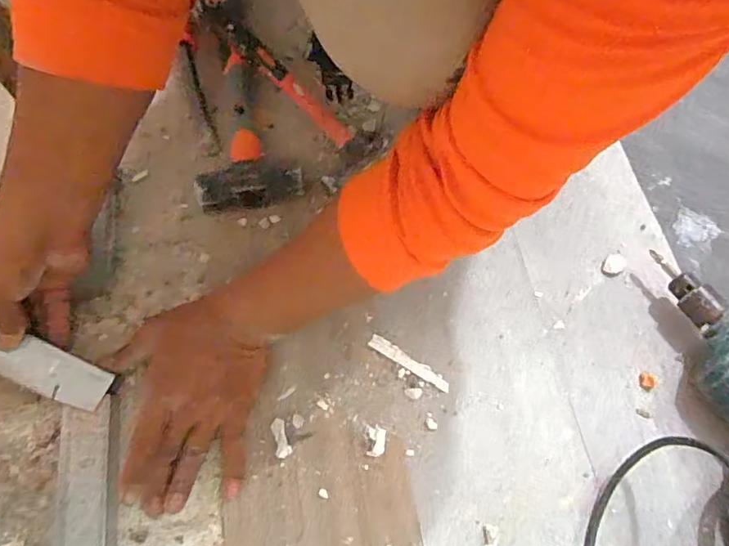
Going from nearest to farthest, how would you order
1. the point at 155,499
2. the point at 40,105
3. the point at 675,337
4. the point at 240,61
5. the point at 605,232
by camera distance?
the point at 40,105 < the point at 155,499 < the point at 675,337 < the point at 605,232 < the point at 240,61

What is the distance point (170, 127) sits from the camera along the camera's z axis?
1.944 ft

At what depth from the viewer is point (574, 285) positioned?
49.7 centimetres

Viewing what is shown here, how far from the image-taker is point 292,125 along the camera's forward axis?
583 millimetres

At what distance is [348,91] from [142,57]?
0.787ft

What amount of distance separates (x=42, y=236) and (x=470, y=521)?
0.398 meters

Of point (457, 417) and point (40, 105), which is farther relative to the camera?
point (457, 417)

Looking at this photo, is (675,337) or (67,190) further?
(675,337)

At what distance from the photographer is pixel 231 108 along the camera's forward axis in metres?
0.583

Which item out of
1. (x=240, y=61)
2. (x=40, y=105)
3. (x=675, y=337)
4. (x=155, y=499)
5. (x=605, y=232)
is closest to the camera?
(x=40, y=105)

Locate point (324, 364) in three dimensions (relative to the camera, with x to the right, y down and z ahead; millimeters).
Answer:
(-35, 82, 472)

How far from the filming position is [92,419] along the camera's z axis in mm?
442

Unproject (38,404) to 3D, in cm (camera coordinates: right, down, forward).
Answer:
(-27.8, 11.3, 46.5)

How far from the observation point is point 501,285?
1.651 ft

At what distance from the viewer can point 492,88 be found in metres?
0.254

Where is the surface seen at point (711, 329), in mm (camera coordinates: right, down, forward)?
(305, 50, 435)

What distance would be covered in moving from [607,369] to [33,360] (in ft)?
1.634

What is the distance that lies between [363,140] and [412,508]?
1.194ft

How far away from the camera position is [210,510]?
0.428m

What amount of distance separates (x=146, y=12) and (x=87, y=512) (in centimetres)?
37.7

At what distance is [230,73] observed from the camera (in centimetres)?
59.2

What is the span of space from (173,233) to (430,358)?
290 millimetres

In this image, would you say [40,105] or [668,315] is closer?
[40,105]
